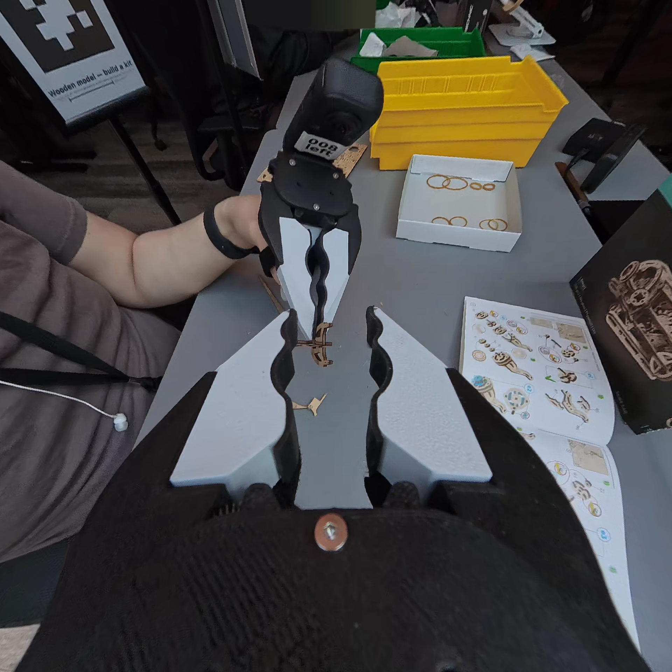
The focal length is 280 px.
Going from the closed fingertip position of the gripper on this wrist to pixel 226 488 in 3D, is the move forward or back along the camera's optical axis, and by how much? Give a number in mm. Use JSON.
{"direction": "back", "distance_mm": 91}

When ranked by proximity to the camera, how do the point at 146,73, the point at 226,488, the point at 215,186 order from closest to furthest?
the point at 226,488 → the point at 146,73 → the point at 215,186

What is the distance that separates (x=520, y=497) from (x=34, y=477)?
0.381 m

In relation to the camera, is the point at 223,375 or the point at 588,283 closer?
the point at 223,375

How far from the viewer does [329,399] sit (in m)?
0.313

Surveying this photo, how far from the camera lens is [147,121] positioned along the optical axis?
7.696 ft

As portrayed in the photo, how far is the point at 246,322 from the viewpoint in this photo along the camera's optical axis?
14.73 inches

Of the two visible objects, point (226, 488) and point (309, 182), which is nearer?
point (226, 488)

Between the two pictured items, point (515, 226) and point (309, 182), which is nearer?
point (309, 182)

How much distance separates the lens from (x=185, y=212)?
169.6 cm

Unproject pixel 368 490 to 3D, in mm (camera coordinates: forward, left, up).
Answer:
(264, -30, -145)

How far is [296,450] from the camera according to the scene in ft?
0.271

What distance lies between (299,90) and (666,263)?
898mm

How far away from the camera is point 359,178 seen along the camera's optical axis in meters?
0.532

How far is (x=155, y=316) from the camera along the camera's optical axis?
0.427 m

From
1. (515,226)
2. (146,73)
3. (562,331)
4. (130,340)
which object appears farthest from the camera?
(146,73)

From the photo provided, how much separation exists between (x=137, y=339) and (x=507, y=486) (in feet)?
1.435

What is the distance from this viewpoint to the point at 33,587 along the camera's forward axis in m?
0.331

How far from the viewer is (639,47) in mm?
2585

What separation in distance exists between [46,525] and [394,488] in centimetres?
41.4

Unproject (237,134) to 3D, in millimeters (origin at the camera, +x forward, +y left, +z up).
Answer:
(763, 266, 545)

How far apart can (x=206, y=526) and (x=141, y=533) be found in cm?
1.4

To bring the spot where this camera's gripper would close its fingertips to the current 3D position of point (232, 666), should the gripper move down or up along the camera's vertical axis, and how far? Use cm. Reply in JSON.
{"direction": "down", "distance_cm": 5.7}

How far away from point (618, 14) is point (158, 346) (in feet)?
17.967

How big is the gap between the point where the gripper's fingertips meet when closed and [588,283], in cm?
36.5

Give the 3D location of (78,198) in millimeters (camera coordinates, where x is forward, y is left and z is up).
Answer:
(1821, 1660, 885)

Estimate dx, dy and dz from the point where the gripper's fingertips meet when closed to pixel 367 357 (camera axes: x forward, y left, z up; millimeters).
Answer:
(185, -39, -39)
